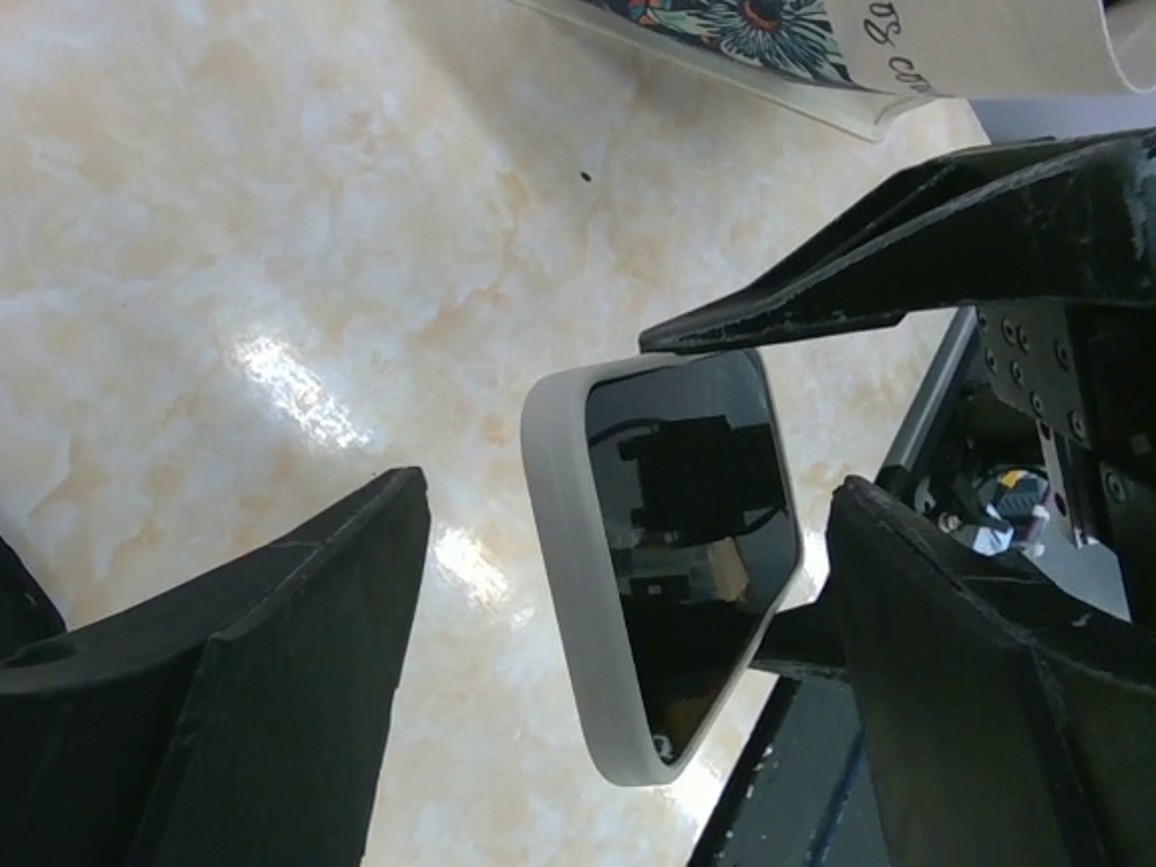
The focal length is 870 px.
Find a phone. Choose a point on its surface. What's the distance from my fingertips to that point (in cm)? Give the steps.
Where the fingertips would meet: pixel (619, 497), depth ≈ 14.9 cm
Phone: pixel (656, 469), depth ≈ 16.8 cm
Forward = object depth − fingertip depth = 16.8 − 14.9 = 1.9 cm
Right of the fingertips ≈ 0.7 cm
Down from the fingertips ≈ -0.3 cm
Distance = √(forward² + right² + down²) = √(1.9² + 0.7² + (-0.3)²) = 2.0 cm
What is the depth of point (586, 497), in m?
0.143
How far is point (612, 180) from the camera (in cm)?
44.2
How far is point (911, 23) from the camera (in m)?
0.338
